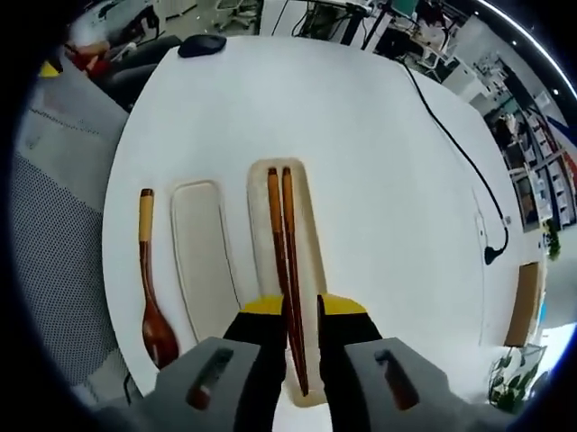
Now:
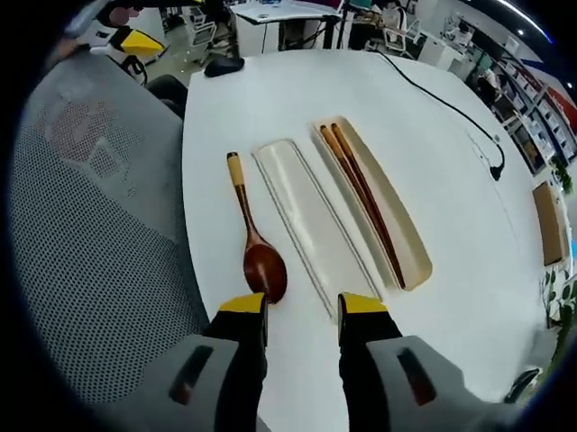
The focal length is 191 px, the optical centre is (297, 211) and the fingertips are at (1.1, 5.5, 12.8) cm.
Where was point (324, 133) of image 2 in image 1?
[269, 182]
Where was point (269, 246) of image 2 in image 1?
[166, 323]
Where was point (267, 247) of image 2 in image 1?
[164, 323]
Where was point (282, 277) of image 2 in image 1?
[174, 354]
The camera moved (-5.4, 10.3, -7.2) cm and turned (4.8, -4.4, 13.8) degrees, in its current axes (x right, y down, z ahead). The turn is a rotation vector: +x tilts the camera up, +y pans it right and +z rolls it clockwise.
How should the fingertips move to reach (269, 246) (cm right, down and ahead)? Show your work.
In image 1: (166, 323)
Lens distortion: too large to triangulate
Depth ≈ 18.5 cm
Right of the camera = (x − centre x) × depth ÷ focal length = (269 − 297) × 18.5 ÷ 191 = -2.7 cm
Down from the camera = (y − centre y) × depth ÷ focal length = (246 − 211) × 18.5 ÷ 191 = 3.4 cm
From the fingertips = (right, down, depth) − fingertips = (-2.7, 3.4, 18.5) − (1.1, 5.5, 12.8) = (-3.8, -2.1, 5.7) cm
Between the fingers? no
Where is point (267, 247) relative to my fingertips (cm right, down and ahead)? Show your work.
In image 1: (164, 323)
Lens distortion: too large to triangulate
Depth ≈ 18.3 cm
Right of the camera = (x − centre x) × depth ÷ focal length = (267 − 297) × 18.3 ÷ 191 = -2.9 cm
Down from the camera = (y − centre y) × depth ÷ focal length = (247 − 211) × 18.3 ÷ 191 = 3.4 cm
From the fingertips = (right, down, depth) − fingertips = (-2.9, 3.4, 18.3) − (1.1, 5.5, 12.8) = (-4.0, -2.1, 5.5) cm
Between the fingers? no
